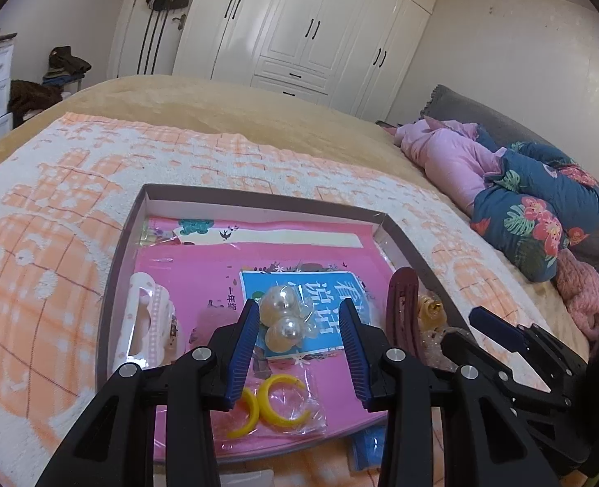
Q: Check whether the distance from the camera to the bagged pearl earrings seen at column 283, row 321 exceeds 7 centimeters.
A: Yes
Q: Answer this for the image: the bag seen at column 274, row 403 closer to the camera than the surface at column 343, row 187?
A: Yes
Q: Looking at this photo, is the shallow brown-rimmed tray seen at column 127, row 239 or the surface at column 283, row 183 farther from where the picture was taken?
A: The surface at column 283, row 183
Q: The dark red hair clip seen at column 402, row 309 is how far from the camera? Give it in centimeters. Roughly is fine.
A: 20 centimeters
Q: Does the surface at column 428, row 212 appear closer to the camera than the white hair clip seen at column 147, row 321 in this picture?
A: No
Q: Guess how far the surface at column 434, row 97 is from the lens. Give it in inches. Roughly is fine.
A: 66 inches
